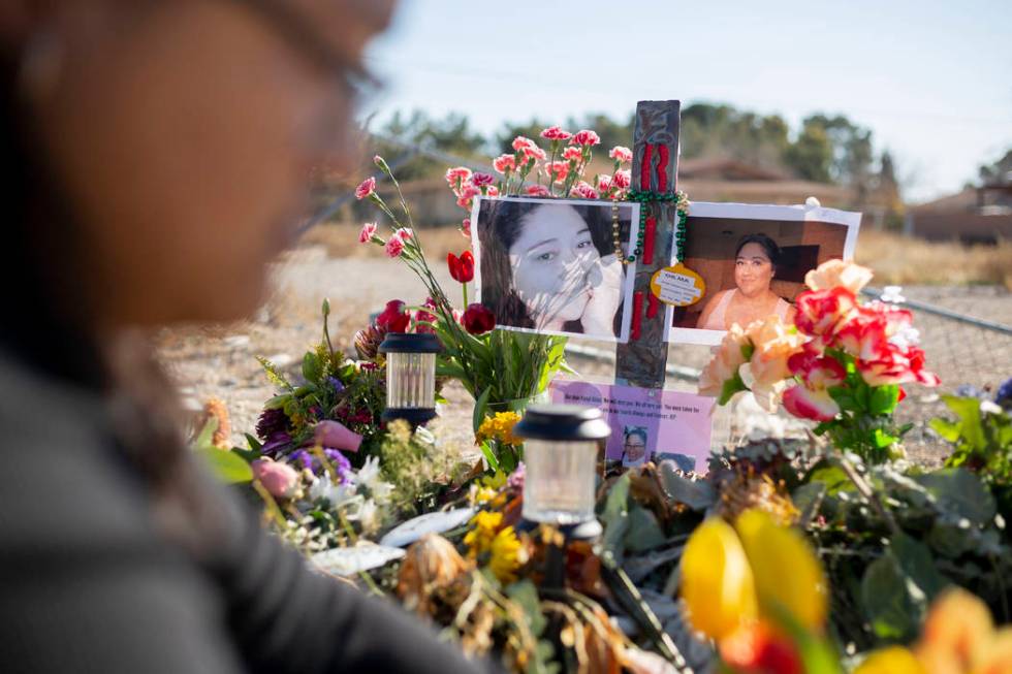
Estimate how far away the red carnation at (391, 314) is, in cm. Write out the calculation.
Endpoints: (376, 317), (410, 316)
True size: about 11.1 cm
Size in pixels = sqrt((410 - 376)^2 + (317 - 316)^2) = 34 px
Focal length: about 890 px
Depth = focal length * true size / size in pixels = 890 * 11.1 / 34 = 290.6 cm
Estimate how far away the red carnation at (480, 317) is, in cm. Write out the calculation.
Endpoints: (460, 319), (495, 319)
True size: about 10.7 cm
Size in pixels = 495 - 460 = 35 px
Depth = focal length * true size / size in pixels = 890 * 10.7 / 35 = 272.1 cm
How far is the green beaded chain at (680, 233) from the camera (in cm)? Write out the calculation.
Endpoints: (678, 190), (678, 261)
True size: about 21.2 cm
Size in pixels = 261 - 190 = 71 px
Depth = focal length * true size / size in pixels = 890 * 21.2 / 71 = 265.7 cm
